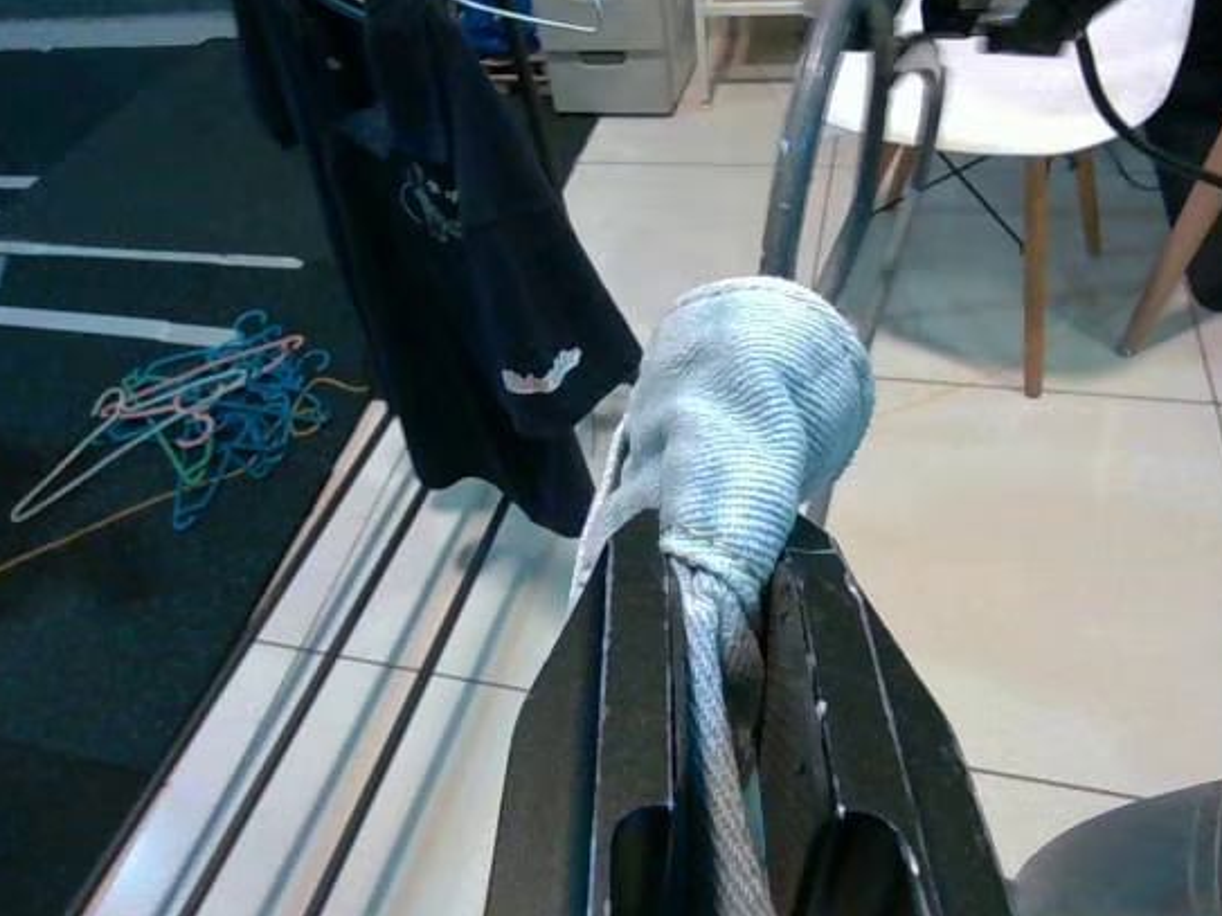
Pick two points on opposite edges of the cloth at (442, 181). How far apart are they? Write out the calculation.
Real size ≈ 17.6 cm
Endpoints: (329, 231), (529, 144)
Apparent size = √((529 − 329)² + (231 − 144)²) = 218 px
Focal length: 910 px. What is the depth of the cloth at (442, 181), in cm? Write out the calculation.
Distance = focal length × real size / apparent size = 910 × 17.6 / 218 = 73.5 cm
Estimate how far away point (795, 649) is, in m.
0.080
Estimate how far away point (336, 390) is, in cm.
129.2
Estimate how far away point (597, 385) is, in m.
0.828
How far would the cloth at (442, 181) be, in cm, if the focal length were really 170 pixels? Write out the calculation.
Distance = focal length × real size / apparent size = 170 × 17.6 / 218 = 13.7 cm
